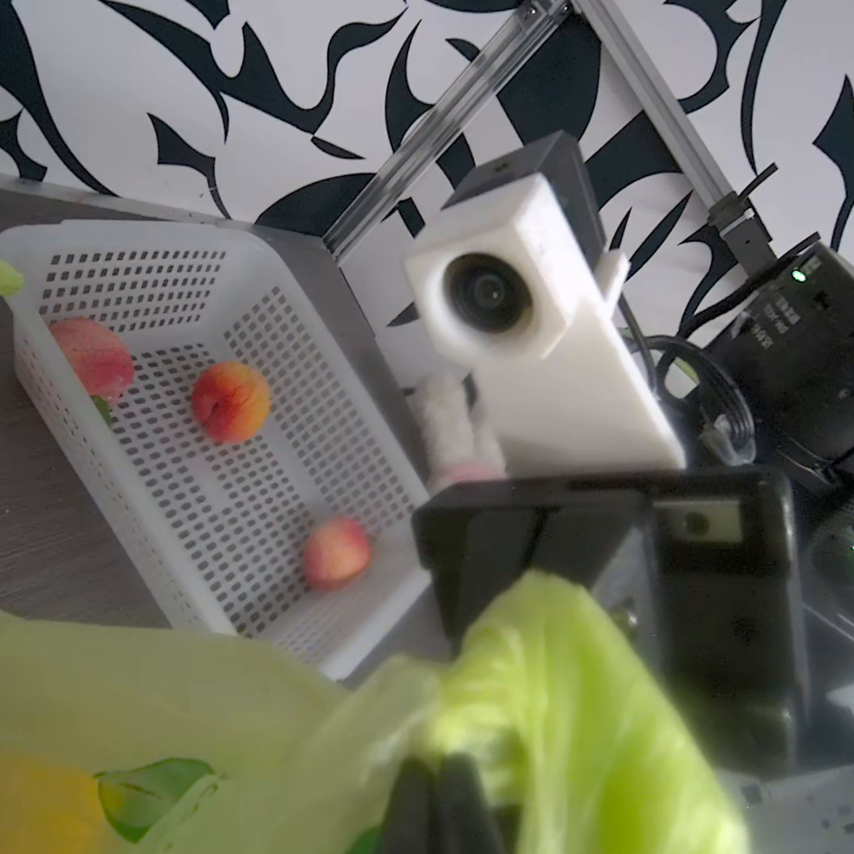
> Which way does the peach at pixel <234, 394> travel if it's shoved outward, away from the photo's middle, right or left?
left
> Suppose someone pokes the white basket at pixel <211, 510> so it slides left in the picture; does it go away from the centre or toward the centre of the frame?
away from the centre
